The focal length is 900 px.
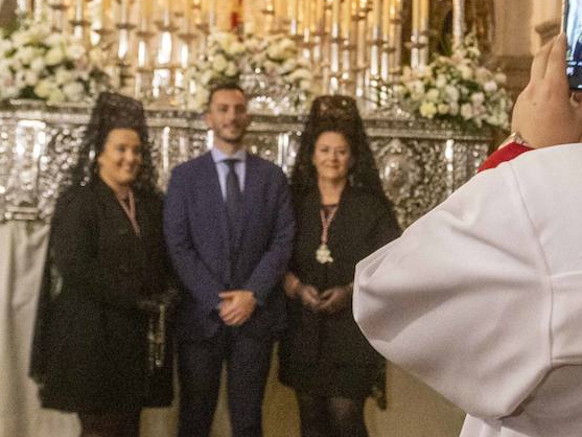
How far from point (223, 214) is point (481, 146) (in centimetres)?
156

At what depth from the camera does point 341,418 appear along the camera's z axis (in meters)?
3.77

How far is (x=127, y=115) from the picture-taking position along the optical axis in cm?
387

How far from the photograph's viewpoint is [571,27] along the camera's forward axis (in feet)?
4.00

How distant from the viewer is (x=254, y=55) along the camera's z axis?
453 cm

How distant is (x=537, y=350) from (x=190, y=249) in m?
2.99

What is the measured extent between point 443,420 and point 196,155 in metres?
1.86

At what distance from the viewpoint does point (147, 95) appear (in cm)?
486

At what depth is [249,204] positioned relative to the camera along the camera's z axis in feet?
12.6

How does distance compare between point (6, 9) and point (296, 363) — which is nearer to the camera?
point (296, 363)

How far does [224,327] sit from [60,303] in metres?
0.66

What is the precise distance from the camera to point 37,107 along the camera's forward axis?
14.1 ft

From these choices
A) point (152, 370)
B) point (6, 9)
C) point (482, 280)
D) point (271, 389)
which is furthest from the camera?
point (6, 9)

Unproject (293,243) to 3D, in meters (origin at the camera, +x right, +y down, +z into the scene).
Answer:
(0.01, 0.10, 3.88)

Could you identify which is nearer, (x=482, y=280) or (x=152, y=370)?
(x=482, y=280)

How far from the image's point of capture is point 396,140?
451 cm

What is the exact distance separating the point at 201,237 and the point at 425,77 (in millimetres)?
1536

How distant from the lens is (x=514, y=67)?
254 inches

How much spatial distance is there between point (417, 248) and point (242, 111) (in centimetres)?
300

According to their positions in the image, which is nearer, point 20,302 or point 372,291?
point 372,291

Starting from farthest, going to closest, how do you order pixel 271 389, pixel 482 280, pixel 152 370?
1. pixel 271 389
2. pixel 152 370
3. pixel 482 280

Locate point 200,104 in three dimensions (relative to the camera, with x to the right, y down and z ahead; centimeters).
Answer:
(-45, -57, 447)

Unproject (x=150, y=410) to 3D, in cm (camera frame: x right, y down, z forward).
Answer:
(-69, 94, 454)
